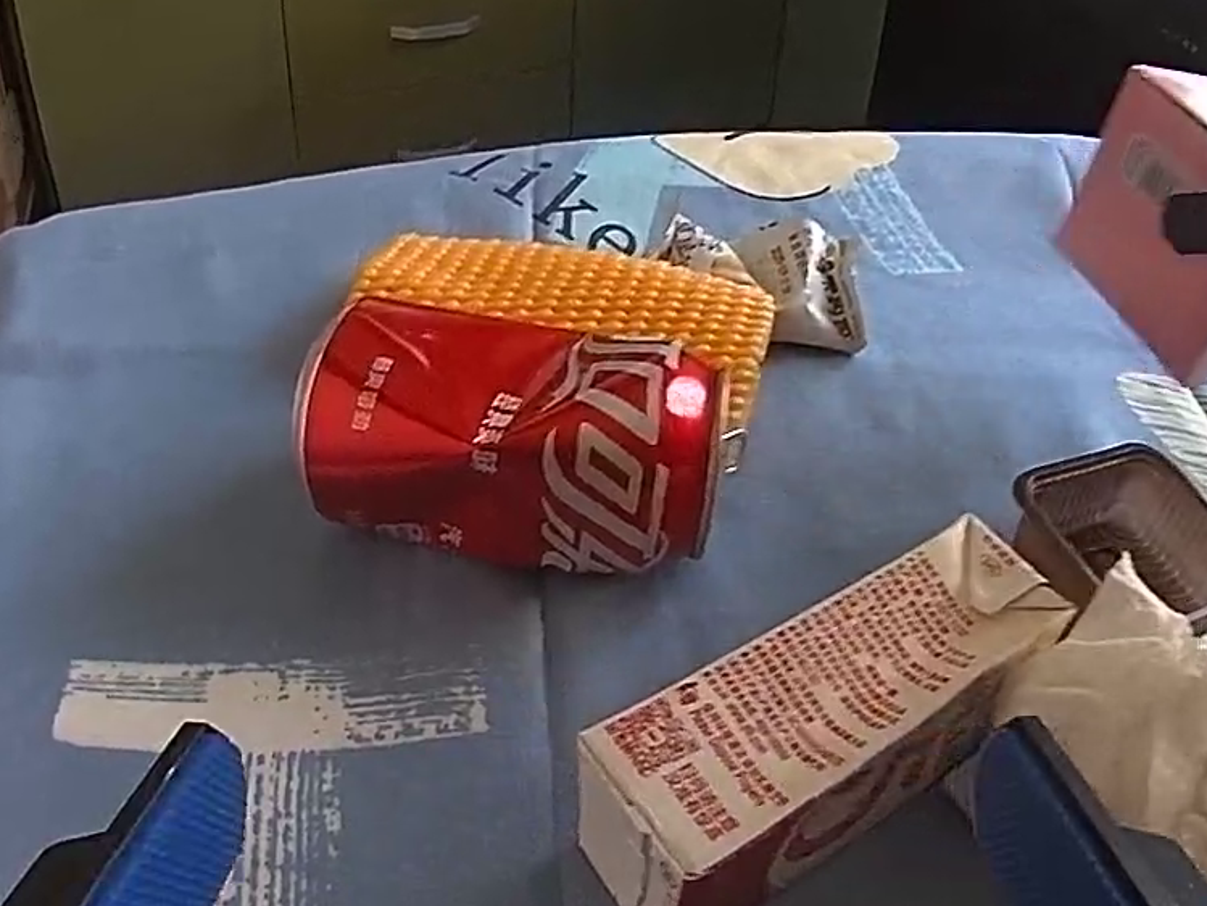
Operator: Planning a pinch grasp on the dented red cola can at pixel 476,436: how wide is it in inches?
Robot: I'd estimate 2.6 in.
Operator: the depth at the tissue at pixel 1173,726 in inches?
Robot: It's about 6.7 in away.
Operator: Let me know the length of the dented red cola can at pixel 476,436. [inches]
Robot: Somewhere around 4.3 in.
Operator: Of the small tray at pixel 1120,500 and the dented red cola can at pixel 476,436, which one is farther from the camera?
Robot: The small tray is the more distant one.
